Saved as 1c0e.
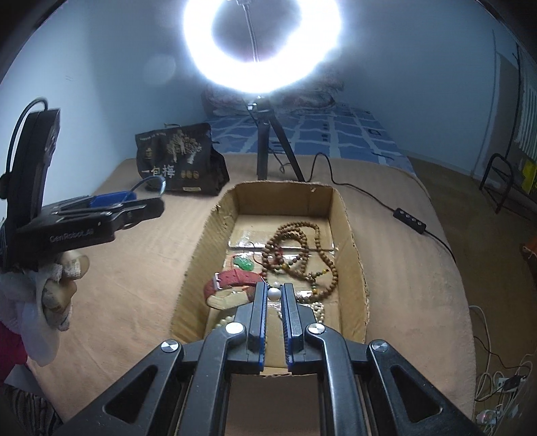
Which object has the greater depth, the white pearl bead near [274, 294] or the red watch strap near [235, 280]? red watch strap
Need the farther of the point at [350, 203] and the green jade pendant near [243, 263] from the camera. point at [350, 203]
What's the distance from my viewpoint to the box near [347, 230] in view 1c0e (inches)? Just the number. 9.8
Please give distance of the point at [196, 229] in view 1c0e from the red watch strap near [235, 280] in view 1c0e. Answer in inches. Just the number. 7.4
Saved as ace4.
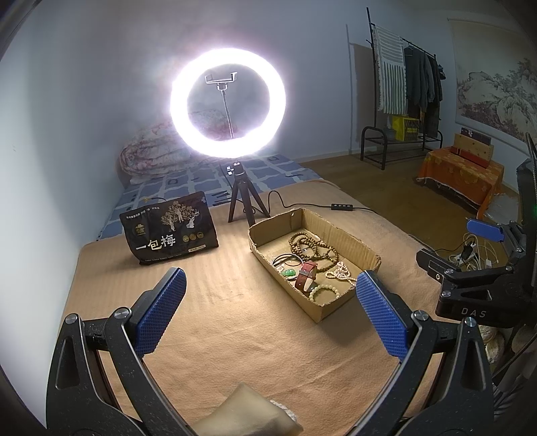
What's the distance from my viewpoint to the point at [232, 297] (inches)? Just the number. 15.2
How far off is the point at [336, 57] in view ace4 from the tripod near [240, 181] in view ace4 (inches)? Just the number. 79.9
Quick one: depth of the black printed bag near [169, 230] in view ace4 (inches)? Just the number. 18.8
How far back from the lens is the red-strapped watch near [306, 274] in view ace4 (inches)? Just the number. 13.6
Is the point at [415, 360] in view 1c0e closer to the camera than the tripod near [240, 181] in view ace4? Yes.
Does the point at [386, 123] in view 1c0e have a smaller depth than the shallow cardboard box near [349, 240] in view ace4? No.
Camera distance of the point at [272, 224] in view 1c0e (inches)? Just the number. 13.3
